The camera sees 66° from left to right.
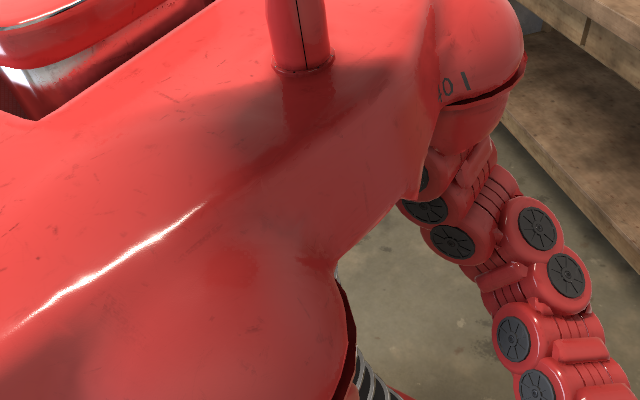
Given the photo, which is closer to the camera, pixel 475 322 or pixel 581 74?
pixel 475 322

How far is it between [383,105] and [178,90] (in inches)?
5.32

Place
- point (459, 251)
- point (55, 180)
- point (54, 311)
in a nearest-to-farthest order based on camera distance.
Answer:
1. point (54, 311)
2. point (55, 180)
3. point (459, 251)

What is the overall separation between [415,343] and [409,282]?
224 millimetres

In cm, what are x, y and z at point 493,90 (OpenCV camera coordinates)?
(15.3, -9.6, 43.2)

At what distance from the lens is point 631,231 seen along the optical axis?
1.390 m

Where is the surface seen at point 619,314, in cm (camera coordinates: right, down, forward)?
(90.4, 34.6, 148.2)

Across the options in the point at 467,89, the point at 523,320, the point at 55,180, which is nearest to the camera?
the point at 55,180

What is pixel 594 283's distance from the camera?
1565 mm

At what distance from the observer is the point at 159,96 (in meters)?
0.322

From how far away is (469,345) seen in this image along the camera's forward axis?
4.830 feet

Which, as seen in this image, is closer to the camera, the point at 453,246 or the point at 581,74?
the point at 453,246

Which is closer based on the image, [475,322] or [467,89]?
[467,89]

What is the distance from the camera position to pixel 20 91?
0.368m

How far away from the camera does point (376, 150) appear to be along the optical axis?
1.001 ft

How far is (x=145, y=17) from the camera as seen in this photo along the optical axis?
38.7cm

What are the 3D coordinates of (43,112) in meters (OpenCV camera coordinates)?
(-0.211, -0.067, 0.374)

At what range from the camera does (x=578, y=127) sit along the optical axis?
5.664 ft

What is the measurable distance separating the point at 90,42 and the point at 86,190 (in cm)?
14.7

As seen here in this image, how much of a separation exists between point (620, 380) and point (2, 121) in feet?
1.949

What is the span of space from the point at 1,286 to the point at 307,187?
0.153 metres

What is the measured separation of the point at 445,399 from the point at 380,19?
126.3 centimetres

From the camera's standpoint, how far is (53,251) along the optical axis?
0.232 m
